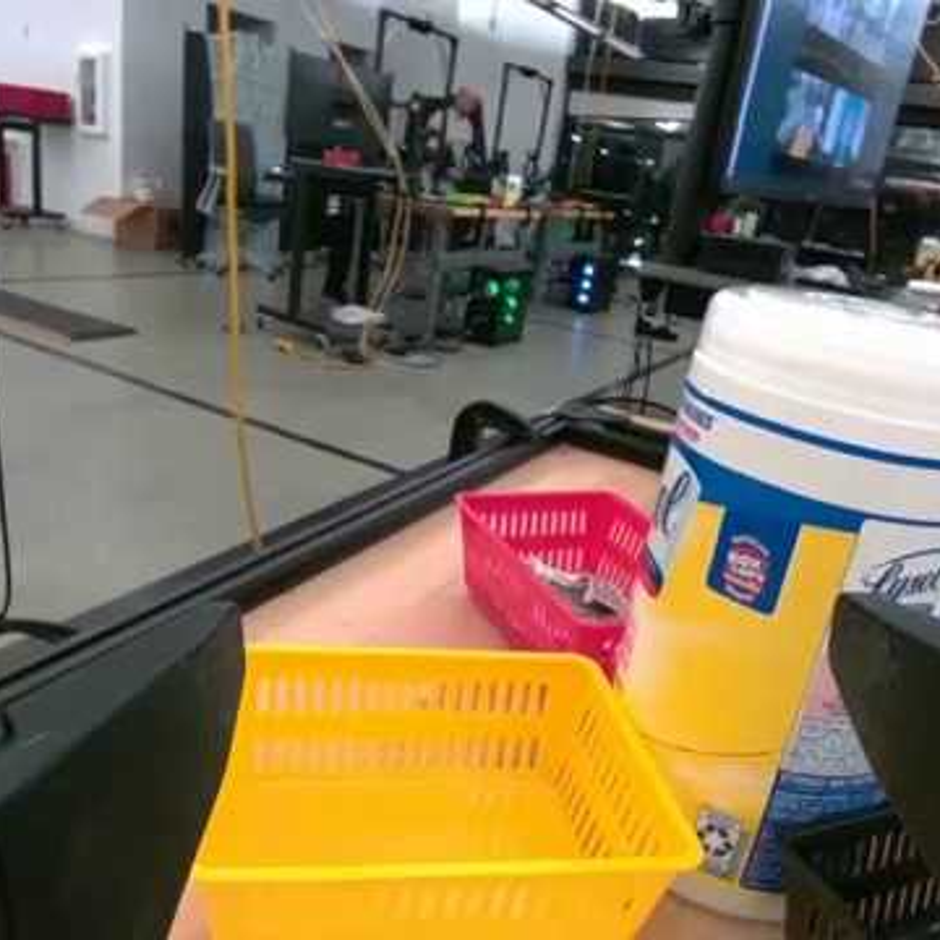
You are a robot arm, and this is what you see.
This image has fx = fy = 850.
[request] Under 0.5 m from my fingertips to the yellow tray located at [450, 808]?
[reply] yes
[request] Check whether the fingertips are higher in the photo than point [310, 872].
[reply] yes
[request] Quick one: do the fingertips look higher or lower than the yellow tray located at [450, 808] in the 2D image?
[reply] higher
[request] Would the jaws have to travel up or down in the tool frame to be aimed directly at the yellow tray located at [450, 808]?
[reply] down
